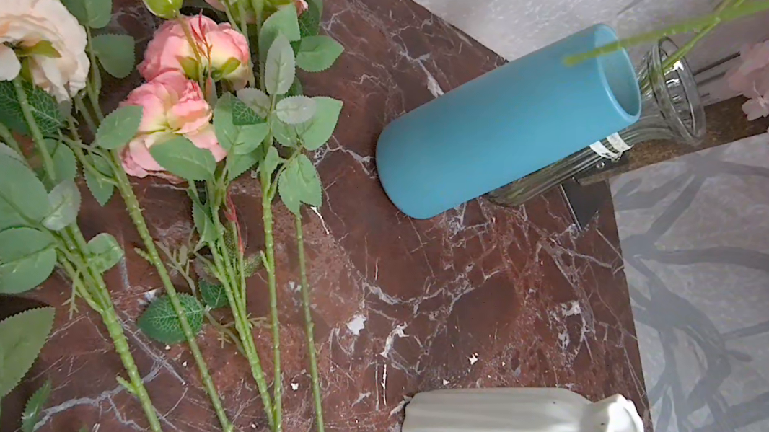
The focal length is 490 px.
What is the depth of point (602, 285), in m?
0.729
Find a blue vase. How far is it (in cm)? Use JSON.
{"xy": [535, 109], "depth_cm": 35.7}
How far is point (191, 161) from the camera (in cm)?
31.7
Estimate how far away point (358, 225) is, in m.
0.453
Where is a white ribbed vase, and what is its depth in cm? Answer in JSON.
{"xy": [492, 431], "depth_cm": 35.7}
